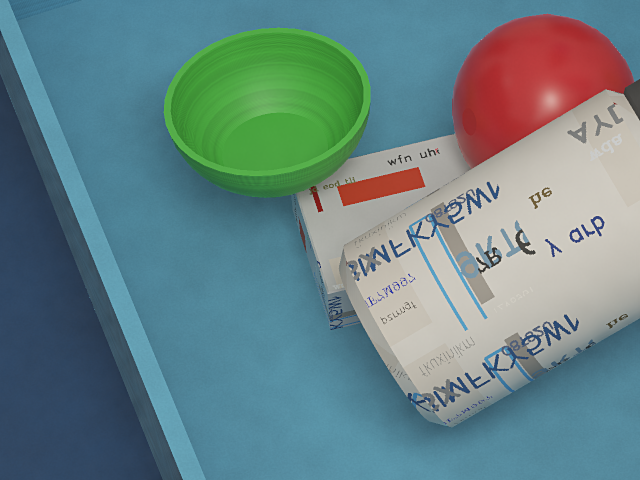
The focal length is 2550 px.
<question>From the viewpoint of this shot, is the point at (157, 97) under 190 centimeters away? Answer yes or no.</question>
<answer>Yes.</answer>
<question>Quick check: how far is the bowl located at (268, 110) from the point at (484, 75)? A rough figure will do.</question>
<answer>11 centimeters.</answer>
<question>Distance of the point at (253, 129) relative to the point at (439, 354)? A rough figure will do.</question>
<answer>18 centimeters.</answer>
<question>The bowl located at (268, 110) — depth? A rough figure will do.</question>
<answer>113 centimeters.</answer>
<question>So how far away from us is the point at (527, 243) in this picture? A rough figure will do.</question>
<answer>99 centimeters.</answer>
<question>How far off is the point at (253, 129) from whoever took this picture? A rough figure will do.</question>
<answer>113 centimeters.</answer>
<question>Report the depth value at the point at (516, 197). A rough figure will do.</question>
<answer>99 centimeters.</answer>
<question>Tell me if the point at (439, 354) is nearer to the camera than 200 centimeters. Answer yes or no.</question>
<answer>Yes.</answer>
